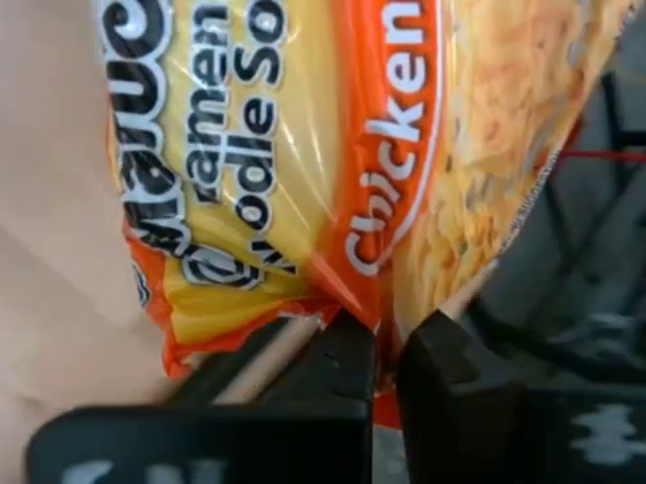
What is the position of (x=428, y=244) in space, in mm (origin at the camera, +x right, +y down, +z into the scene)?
(20, 0, 84)

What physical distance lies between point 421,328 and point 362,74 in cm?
4.7

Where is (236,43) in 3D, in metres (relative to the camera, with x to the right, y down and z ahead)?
(-0.015, -0.034, 0.074)

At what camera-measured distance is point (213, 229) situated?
0.271 feet

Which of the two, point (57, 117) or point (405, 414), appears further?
point (57, 117)

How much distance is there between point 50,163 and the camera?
0.218m

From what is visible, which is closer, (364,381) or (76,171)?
(364,381)

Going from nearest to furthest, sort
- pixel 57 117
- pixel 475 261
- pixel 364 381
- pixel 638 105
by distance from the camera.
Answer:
pixel 364 381
pixel 475 261
pixel 57 117
pixel 638 105

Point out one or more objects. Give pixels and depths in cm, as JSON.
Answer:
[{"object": "packet", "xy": [345, 148], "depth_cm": 7.8}]

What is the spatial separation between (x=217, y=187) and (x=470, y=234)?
0.053m

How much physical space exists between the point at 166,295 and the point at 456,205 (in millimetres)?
63

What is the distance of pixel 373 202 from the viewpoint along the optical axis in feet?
0.262

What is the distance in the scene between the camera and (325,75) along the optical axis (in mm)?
76

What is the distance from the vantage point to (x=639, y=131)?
2.158 meters

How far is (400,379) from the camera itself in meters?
0.082

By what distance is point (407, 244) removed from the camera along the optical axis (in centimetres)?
8.1

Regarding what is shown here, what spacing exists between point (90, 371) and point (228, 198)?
0.730ft

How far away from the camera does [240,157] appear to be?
0.079 m
